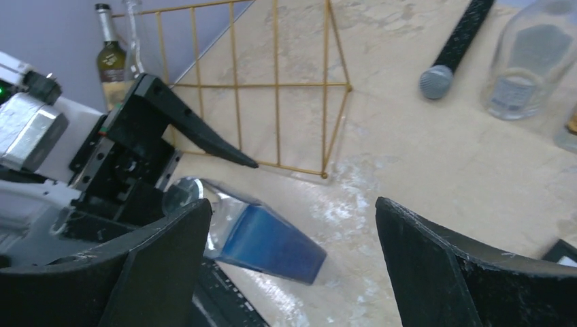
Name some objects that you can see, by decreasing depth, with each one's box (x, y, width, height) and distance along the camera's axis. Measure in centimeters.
1. green wine bottle: [95, 3, 33, 109], 59.5 cm
2. clear glass bottle: [122, 0, 39, 85], 57.9 cm
3. black plastic object: [433, 0, 62, 73], 49.8 cm
4. black plastic object: [188, 258, 80, 69], 49.1 cm
5. black microphone: [419, 0, 76, 99], 48.0 cm
6. clear glass bottle: [482, 0, 95, 120], 35.4 cm
7. black plastic object: [107, 74, 152, 94], 24.4 cm
8. black plastic object: [23, 71, 39, 35], 17.6 cm

